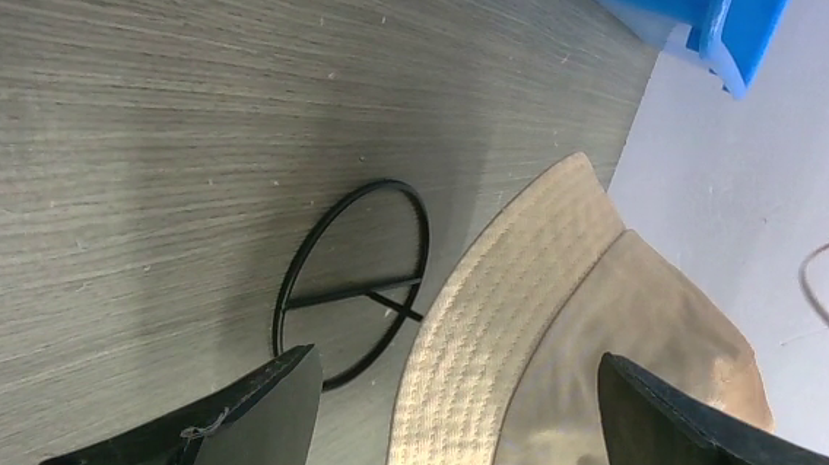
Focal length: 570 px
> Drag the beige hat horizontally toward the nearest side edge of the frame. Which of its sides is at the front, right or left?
right
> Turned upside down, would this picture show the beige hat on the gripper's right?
no
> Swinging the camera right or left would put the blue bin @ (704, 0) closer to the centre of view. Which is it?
right
